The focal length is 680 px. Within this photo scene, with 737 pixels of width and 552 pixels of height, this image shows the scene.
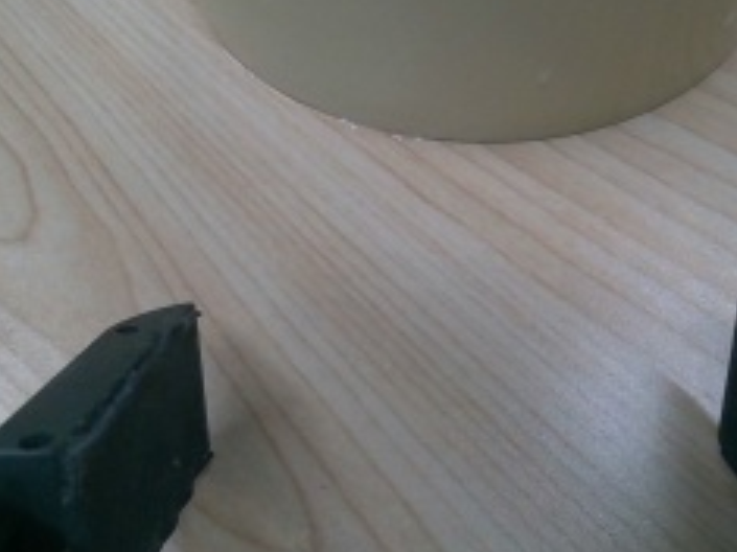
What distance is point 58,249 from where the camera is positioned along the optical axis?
0.401 feet

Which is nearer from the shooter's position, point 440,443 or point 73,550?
point 73,550

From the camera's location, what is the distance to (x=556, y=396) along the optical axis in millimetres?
103

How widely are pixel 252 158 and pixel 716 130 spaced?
0.089m

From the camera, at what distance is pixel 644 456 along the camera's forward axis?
0.321 feet

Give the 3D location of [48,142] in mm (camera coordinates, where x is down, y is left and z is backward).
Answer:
(-26, 62, -135)

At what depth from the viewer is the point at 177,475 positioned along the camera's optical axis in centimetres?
7.7

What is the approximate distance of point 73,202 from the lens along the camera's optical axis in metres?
0.127

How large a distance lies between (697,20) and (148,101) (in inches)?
4.09

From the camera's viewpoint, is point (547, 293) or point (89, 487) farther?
point (547, 293)

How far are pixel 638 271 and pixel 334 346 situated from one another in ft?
0.173

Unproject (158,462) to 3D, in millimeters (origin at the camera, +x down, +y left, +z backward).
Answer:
(19, 21, -70)

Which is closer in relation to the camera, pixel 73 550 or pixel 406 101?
pixel 73 550

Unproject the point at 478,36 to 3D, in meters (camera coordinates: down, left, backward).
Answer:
(-0.038, -0.018, -0.108)

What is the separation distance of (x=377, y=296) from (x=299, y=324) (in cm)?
1.4

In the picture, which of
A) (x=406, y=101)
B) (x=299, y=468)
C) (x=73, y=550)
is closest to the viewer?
(x=73, y=550)

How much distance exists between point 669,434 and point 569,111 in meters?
0.059

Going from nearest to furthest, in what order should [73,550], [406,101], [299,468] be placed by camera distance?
[73,550]
[299,468]
[406,101]

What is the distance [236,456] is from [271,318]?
0.91 inches

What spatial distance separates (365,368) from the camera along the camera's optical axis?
0.353 feet

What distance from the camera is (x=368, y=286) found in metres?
0.115

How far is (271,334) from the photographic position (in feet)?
0.366

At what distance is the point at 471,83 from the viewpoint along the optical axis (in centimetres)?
11.6
